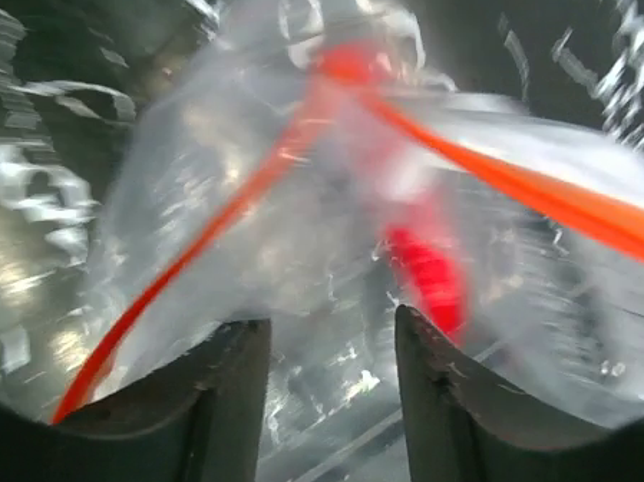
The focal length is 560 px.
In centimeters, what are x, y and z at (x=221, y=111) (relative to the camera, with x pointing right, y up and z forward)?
(-4.4, 5.7, 24.7)

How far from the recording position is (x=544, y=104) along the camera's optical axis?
0.997 ft

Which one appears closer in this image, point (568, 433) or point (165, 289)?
point (568, 433)

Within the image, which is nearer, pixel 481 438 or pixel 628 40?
pixel 481 438

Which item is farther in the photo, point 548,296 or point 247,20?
point 548,296

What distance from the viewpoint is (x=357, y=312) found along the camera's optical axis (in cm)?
29.9

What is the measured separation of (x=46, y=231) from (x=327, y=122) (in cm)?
13.1

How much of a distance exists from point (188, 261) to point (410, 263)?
4.61 inches

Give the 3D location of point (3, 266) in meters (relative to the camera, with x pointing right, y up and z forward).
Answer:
(-0.131, -0.010, 0.234)

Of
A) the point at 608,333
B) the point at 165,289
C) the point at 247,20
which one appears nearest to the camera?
the point at 247,20

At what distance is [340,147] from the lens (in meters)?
0.268

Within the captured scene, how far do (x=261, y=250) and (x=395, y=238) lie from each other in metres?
0.071

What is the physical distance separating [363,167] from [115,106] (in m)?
0.115

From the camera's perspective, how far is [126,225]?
24.6cm

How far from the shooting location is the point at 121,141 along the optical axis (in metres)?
0.236

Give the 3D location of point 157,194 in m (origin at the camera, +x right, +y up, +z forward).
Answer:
(-0.072, 0.020, 0.247)

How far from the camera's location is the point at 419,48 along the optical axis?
0.270 m

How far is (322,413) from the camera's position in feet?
1.018

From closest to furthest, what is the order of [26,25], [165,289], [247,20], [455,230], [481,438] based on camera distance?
[481,438] < [26,25] < [247,20] < [165,289] < [455,230]

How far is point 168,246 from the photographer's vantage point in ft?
0.836

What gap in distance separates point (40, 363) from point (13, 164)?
3.48 inches

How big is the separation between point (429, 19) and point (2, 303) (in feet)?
0.756

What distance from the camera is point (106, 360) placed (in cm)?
26.0
